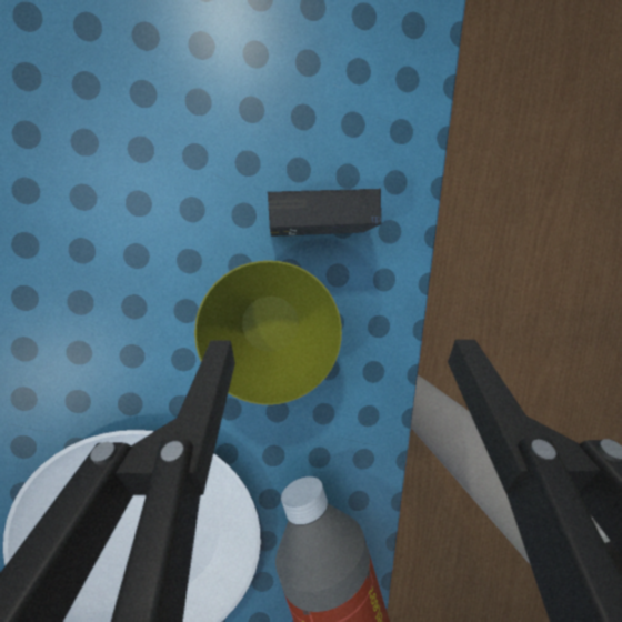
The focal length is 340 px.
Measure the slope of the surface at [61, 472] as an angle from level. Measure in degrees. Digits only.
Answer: 26
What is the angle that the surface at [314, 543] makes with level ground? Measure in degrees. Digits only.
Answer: 34
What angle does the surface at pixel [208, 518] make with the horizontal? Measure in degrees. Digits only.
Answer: 0
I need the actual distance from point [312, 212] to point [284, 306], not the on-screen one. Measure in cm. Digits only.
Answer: 7
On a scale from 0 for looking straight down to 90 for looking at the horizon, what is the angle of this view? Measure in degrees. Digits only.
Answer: 9
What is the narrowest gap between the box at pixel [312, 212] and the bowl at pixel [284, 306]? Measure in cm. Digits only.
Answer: 2
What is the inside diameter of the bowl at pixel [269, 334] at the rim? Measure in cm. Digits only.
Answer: 9
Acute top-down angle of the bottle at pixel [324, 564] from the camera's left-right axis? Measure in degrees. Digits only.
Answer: 74
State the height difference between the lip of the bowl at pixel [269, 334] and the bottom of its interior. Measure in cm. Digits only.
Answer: 4
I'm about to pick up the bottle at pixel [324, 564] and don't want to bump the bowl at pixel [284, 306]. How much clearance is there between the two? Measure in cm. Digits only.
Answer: 7
